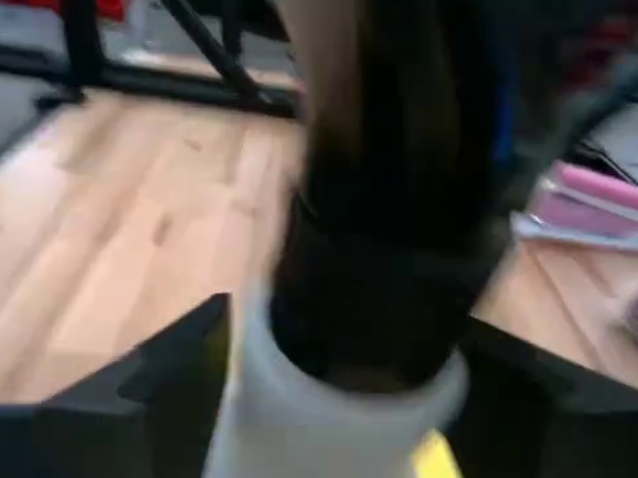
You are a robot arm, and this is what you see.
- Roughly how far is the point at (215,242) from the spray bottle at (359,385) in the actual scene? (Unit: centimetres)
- 30.7cm
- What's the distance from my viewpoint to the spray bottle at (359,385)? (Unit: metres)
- 0.074m
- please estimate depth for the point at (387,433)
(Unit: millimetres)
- 74mm
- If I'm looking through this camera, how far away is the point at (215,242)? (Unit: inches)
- 14.3in
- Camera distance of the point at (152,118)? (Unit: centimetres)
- 52.2cm
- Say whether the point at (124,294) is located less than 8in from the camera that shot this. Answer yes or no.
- No
